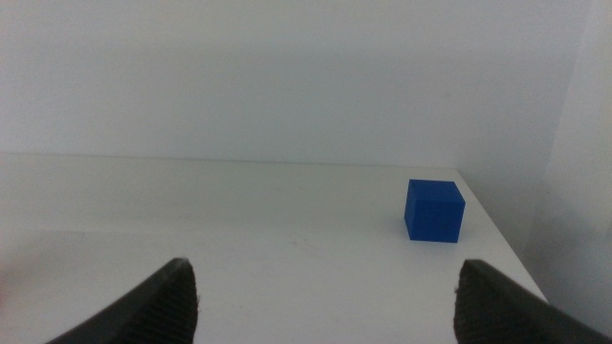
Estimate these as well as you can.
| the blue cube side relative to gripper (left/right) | Right |
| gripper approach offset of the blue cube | 0.33 m |
